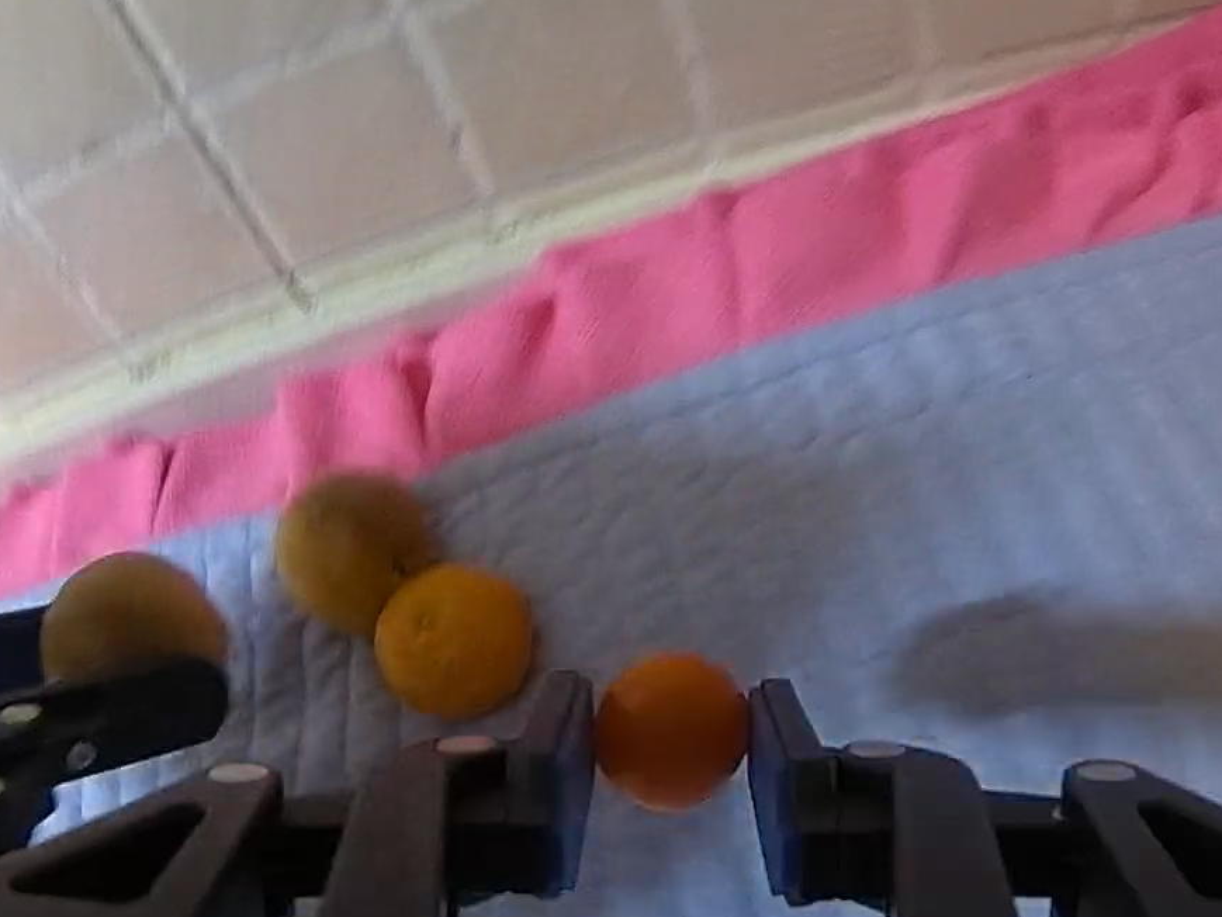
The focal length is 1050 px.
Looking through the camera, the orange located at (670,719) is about 13.2 cm away.
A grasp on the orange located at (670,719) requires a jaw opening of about 2.1 cm.
